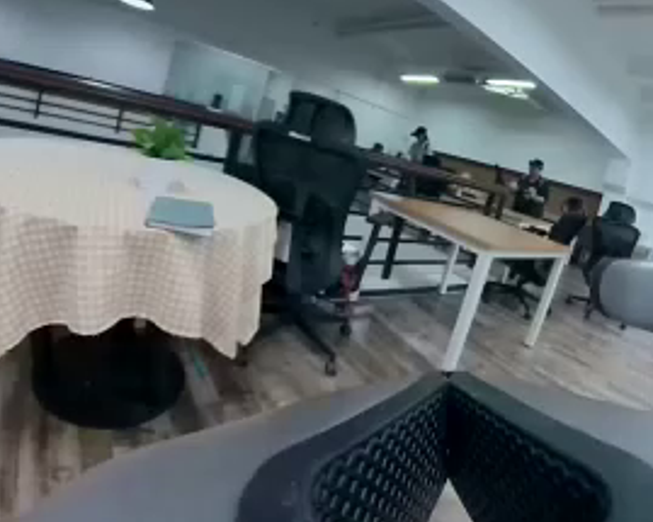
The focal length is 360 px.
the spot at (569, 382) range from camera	1.86 meters.
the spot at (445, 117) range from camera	5.44 meters.
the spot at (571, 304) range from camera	3.24 meters.
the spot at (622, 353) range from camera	2.25 meters.
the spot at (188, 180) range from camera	1.28 meters.
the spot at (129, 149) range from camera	1.60 meters.
